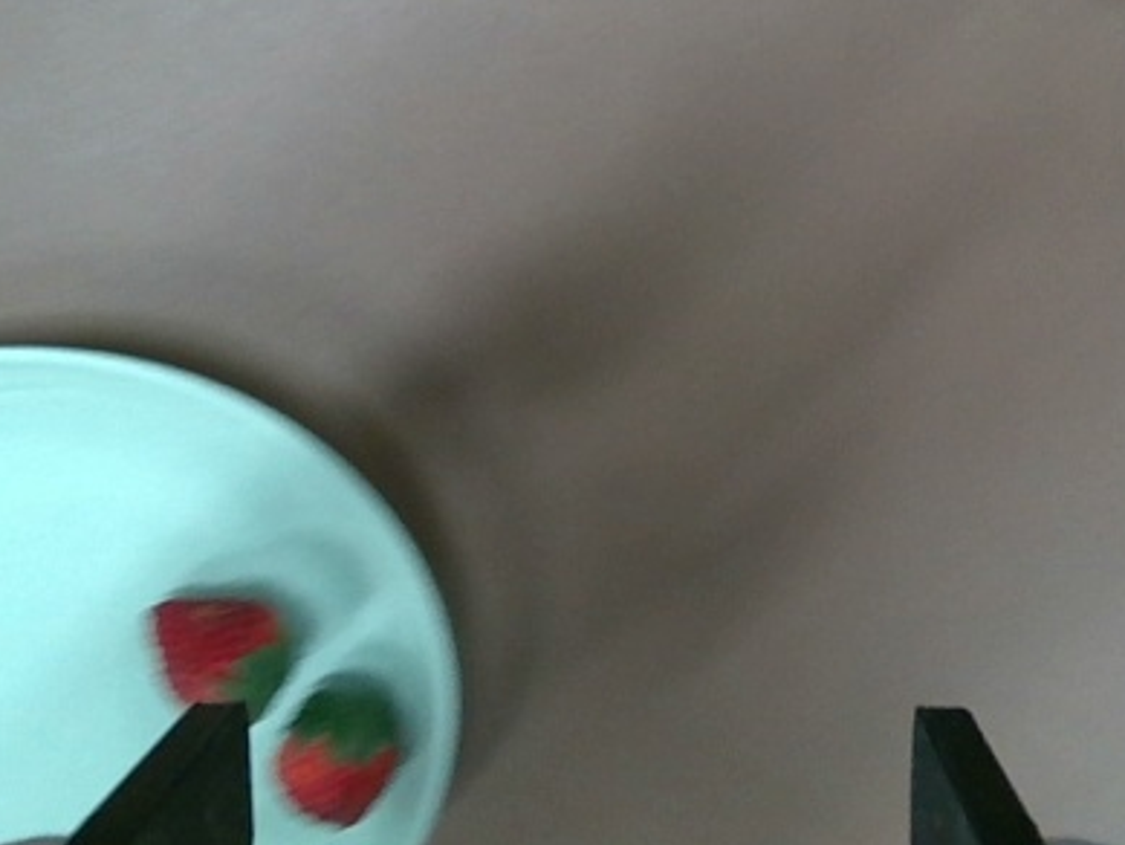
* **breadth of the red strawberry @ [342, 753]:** 29 millimeters
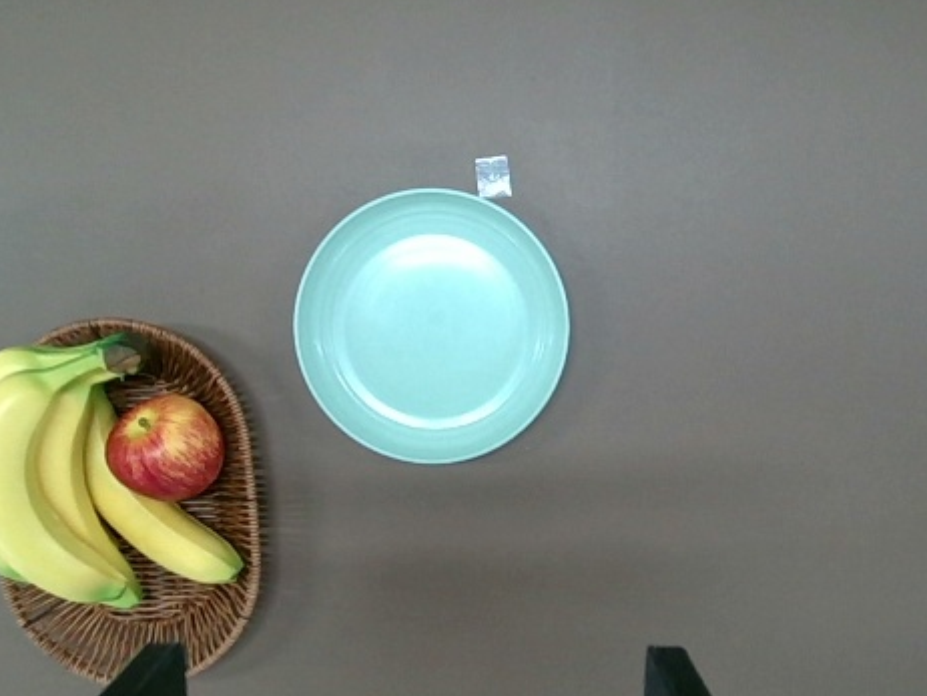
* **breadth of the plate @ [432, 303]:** 201 millimeters
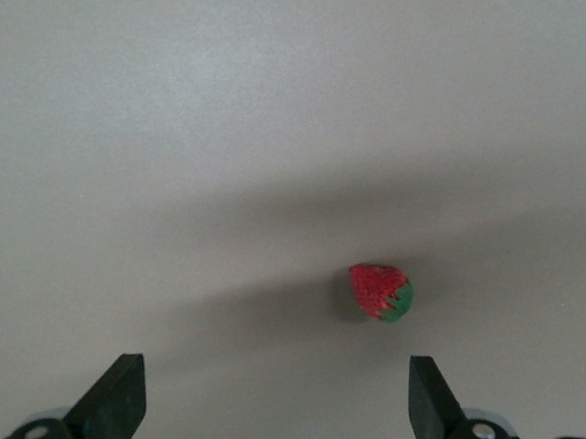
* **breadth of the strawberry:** 32 millimeters
